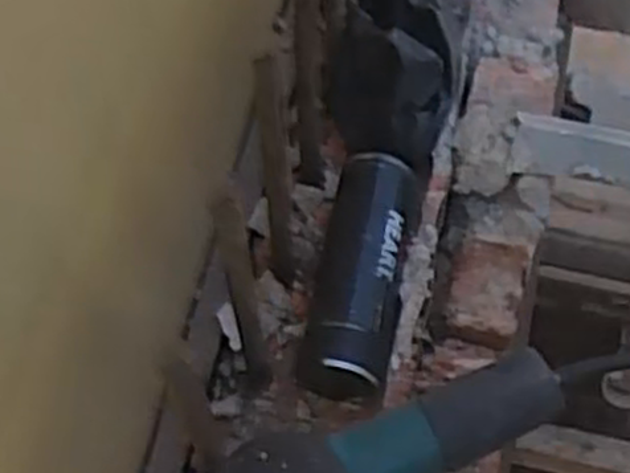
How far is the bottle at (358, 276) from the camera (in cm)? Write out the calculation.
Edge pixels: (386, 155), (333, 401)
Actual size ~ 21.9 cm
Size in pixels = sqrt((386 - 333)**2 + (401 - 155)**2) = 252 px
Focal length ~ 990 px
Distance from the camera = focal length * actual size / size in pixels = 990 * 21.9 / 252 = 86.0 cm
